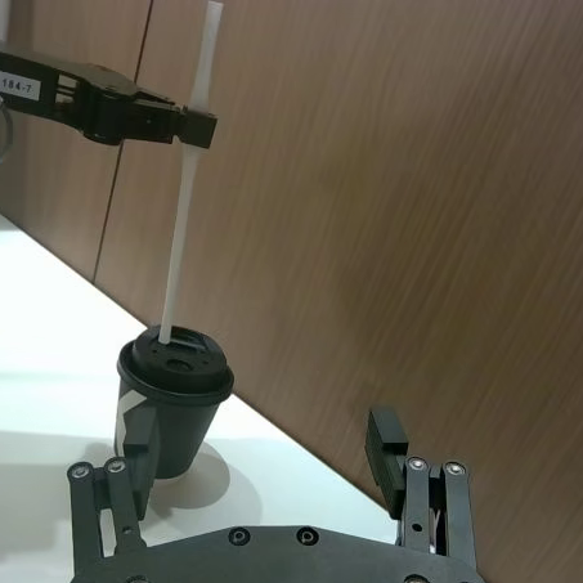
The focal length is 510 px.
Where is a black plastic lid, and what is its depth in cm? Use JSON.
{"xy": [187, 372], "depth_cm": 36.0}
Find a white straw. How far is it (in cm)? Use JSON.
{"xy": [198, 102], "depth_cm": 29.1}
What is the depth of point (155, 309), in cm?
65.0
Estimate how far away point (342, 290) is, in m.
0.467
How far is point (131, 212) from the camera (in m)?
0.659
